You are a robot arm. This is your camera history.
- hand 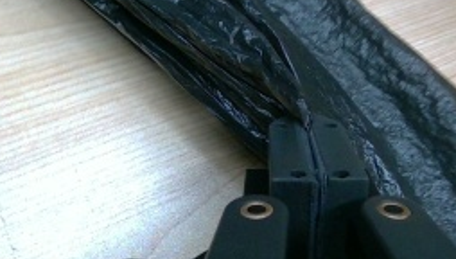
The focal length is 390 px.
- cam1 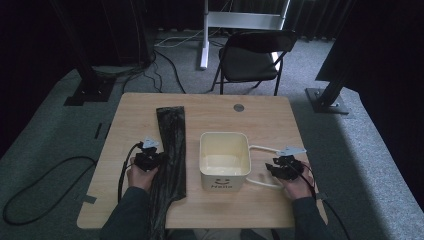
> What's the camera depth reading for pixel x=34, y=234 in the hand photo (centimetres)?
12.3
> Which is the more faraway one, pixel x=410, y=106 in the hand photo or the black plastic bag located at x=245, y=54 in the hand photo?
pixel x=410, y=106 in the hand photo
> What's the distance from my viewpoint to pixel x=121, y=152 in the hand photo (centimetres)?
13.7
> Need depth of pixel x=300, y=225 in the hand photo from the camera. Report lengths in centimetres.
8.1
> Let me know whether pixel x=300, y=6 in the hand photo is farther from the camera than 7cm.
Yes
